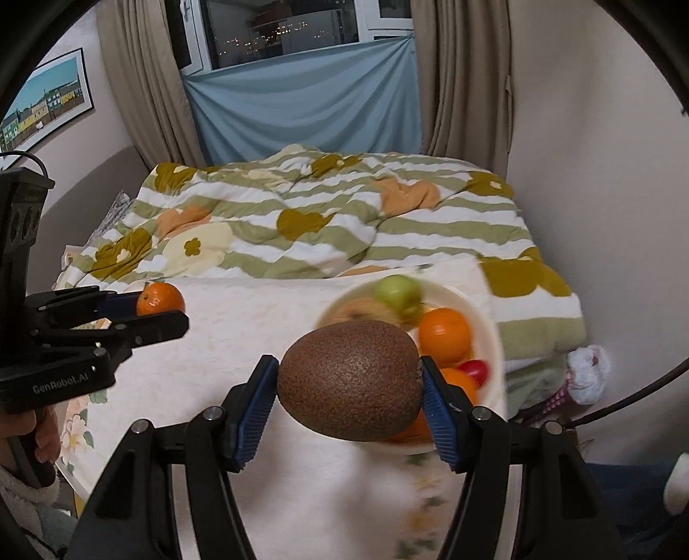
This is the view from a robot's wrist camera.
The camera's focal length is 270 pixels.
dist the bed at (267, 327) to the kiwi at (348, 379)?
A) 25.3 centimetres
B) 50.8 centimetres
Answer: A) 25.3 centimetres
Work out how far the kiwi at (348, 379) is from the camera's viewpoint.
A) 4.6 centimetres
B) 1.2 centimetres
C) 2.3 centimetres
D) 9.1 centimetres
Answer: D) 9.1 centimetres
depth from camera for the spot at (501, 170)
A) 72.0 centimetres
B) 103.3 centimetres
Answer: B) 103.3 centimetres
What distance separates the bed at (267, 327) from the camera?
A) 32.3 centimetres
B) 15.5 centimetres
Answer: A) 32.3 centimetres
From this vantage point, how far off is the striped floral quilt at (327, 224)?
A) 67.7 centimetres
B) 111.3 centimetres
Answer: A) 67.7 centimetres
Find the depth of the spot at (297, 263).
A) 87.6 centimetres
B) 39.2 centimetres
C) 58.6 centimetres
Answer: C) 58.6 centimetres
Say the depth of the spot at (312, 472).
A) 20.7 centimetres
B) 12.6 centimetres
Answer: A) 20.7 centimetres
